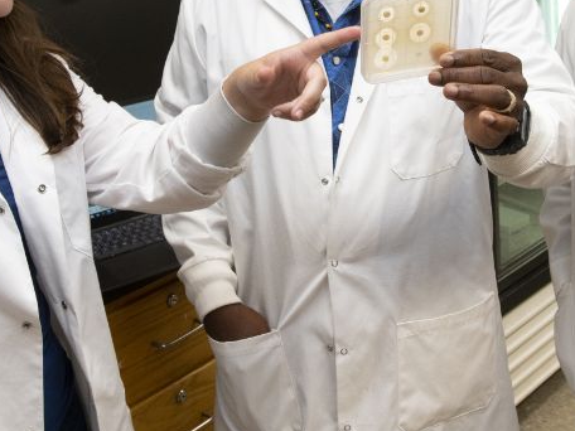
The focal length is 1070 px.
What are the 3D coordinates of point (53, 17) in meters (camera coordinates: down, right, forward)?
(-0.43, -0.50, 2.28)

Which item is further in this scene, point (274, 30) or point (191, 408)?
point (191, 408)

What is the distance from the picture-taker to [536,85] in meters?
1.62

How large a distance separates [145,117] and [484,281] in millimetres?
997

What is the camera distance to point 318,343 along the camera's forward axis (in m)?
1.74

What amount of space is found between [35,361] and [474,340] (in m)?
0.74

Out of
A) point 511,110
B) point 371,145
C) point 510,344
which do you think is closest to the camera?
point 511,110

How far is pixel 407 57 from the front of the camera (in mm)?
1437

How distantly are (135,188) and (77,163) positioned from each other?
3.9 inches

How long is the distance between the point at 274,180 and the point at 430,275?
30 centimetres

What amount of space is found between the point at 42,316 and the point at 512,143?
68 cm

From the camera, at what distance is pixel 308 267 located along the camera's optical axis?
5.66 ft

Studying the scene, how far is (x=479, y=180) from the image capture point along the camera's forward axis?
177 centimetres

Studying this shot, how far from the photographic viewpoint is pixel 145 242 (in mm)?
2100

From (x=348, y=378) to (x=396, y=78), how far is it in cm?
53

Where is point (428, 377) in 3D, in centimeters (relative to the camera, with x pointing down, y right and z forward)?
(26, 23, 174)

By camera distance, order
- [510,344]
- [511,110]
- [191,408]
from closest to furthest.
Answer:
[511,110]
[191,408]
[510,344]

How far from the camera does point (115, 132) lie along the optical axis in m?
1.59

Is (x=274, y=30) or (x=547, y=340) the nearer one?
(x=274, y=30)

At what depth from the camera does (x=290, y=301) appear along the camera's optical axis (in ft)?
5.76

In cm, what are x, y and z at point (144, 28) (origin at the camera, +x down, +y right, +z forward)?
(-43, -33, 243)

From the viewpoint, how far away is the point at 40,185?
1395mm

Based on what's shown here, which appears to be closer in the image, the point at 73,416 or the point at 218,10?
the point at 73,416
